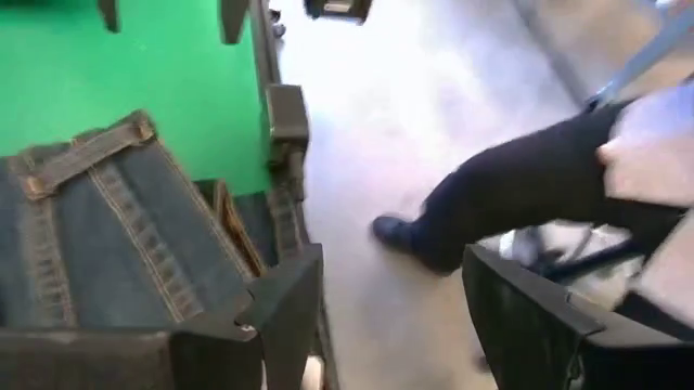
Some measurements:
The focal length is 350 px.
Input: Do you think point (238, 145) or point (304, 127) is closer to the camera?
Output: point (304, 127)
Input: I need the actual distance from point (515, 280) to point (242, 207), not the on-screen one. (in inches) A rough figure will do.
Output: 8
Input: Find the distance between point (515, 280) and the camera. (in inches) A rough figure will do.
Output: 3
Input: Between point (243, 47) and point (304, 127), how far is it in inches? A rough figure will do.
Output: 6
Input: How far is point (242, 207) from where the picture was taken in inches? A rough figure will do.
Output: 9
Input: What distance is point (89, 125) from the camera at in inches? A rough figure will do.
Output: 10
